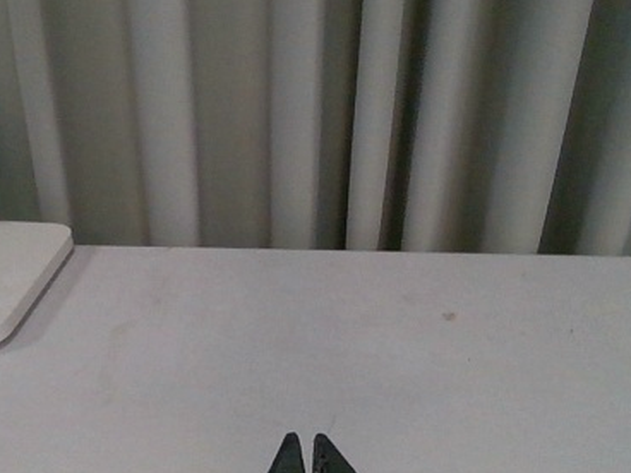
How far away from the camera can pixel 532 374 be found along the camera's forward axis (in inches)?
16.33

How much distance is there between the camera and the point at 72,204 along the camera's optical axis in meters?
0.57

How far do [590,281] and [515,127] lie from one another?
126 mm

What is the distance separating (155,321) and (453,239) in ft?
0.85

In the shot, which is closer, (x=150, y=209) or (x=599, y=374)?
(x=599, y=374)

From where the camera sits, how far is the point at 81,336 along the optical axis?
1.394 ft

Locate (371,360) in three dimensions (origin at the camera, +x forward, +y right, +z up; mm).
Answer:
(419, 33, -76)

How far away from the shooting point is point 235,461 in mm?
334

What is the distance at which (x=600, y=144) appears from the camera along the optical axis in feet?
1.77

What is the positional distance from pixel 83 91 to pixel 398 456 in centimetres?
36.9

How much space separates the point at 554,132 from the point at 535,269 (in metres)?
0.10

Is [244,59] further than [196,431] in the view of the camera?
Yes

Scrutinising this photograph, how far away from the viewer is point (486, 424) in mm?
371

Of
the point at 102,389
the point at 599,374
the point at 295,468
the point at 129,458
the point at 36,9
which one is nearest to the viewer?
the point at 295,468

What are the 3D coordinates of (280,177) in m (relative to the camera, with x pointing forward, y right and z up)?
(0.555, -0.029, 0.047)

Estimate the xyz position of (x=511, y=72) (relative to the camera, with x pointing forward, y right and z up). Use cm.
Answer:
(51.5, 13.7, 11.5)

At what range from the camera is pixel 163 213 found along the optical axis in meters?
0.56

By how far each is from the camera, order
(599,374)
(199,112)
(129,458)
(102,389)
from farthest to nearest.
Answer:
(199,112)
(599,374)
(102,389)
(129,458)

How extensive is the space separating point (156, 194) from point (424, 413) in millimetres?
293

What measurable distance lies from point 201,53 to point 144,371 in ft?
0.83

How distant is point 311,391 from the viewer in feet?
1.27

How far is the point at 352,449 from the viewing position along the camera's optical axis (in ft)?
1.14

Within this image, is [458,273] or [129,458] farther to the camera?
[458,273]
